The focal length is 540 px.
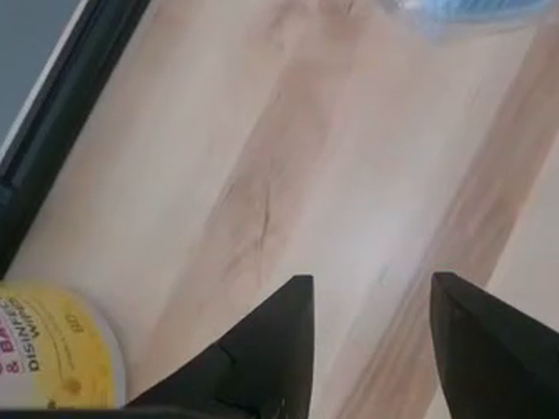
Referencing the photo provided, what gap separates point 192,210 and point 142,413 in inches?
9.51

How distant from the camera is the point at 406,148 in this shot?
24.4 centimetres

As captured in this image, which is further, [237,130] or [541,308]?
[237,130]

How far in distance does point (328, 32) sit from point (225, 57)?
56mm

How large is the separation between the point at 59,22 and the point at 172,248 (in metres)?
1.48

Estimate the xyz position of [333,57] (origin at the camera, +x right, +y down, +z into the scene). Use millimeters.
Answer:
(27, -76, 264)

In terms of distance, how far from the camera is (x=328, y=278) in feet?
0.81

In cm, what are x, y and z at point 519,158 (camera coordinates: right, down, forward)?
(10.5, -2.2, 22.6)

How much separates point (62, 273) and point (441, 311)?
244 millimetres

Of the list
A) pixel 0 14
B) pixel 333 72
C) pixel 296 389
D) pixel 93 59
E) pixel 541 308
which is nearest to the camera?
pixel 296 389

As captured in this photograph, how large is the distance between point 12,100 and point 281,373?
1.68 metres

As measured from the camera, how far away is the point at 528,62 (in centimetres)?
23.1

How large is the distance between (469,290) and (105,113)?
0.26 m

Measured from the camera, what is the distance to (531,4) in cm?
10.2

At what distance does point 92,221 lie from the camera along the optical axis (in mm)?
294

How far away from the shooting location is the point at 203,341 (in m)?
0.26

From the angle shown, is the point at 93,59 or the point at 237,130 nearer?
the point at 237,130

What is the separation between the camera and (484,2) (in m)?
0.10

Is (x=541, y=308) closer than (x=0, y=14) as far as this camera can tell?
Yes

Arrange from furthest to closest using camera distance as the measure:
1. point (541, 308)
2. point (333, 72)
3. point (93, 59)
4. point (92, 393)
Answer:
point (93, 59), point (333, 72), point (92, 393), point (541, 308)

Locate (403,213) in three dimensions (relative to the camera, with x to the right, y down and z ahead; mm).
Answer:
(56, 2, 239)

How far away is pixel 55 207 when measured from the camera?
30.4cm

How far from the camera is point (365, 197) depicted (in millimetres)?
246
